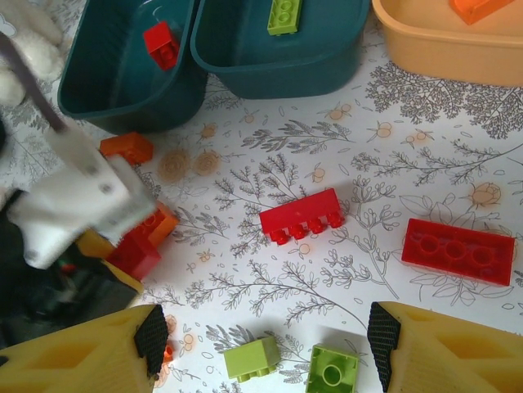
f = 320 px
The photo places the green bricks at a depth of 9.0 inches.
Taken left-right from the claw, the green bricks are located 0.3 inches left.
